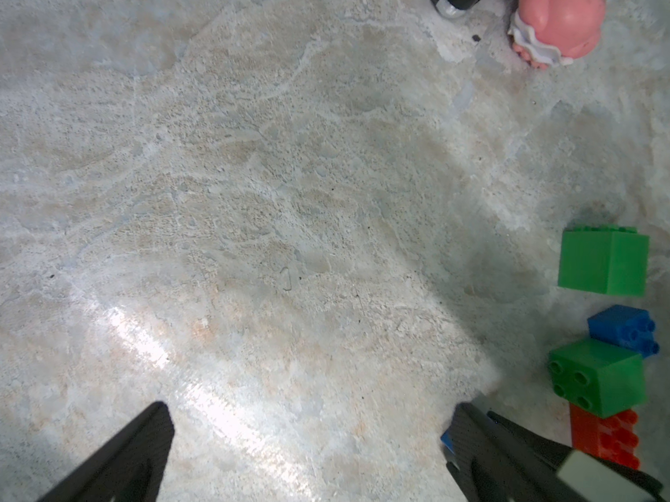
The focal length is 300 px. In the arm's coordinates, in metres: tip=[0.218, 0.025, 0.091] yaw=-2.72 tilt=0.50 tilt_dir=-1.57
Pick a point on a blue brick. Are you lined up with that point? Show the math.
Blue brick: pixel (622, 327)
Spot straight below the gripper: (281, 331)
Error right in the image ≈ 0.240 m
Error up in the image ≈ -0.008 m
Image right, in the arm's axes = (cos(yaw), sin(yaw)) = (cos(-2.72), sin(-2.72)) = (-0.912, -0.409)
Image up, in the arm's axes = (-sin(yaw), cos(yaw)) = (0.409, -0.912)
Move = error right × image right + error up × image up = 0.240 × (-0.912, -0.409) + (-0.008) × (0.409, -0.912) = (-0.222, -0.091) m
Target = tip + move = (0.218, 0.025) + (-0.222, -0.091) = (-0.004, -0.066) m
Distance to move = √((-0.222)² + (-0.091)²) = 0.240 m
Lined up (within 0.02 m)? 0.240 ≥ 0.02, so no
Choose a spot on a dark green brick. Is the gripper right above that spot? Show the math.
Dark green brick: pixel (595, 371)
Spot straight below the gripper: (281, 331)
Error right in the image ≈ 0.200 m
Error up in the image ≈ -0.029 m
Image right, in the arm's axes = (cos(yaw), sin(yaw)) = (cos(-2.72), sin(-2.72)) = (-0.912, -0.409)
Image up, in the arm's axes = (-sin(yaw), cos(yaw)) = (0.409, -0.912)
Move = error right × image right + error up × image up = 0.200 × (-0.912, -0.409) + (-0.029) × (0.409, -0.912) = (-0.194, -0.055) m
Target = tip + move = (0.218, 0.025) + (-0.194, -0.055) = (0.024, -0.030) m
Distance to move = √((-0.194)² + (-0.055)²) = 0.202 m
Lined up (within 0.02 m)? 0.202 ≥ 0.02, so no
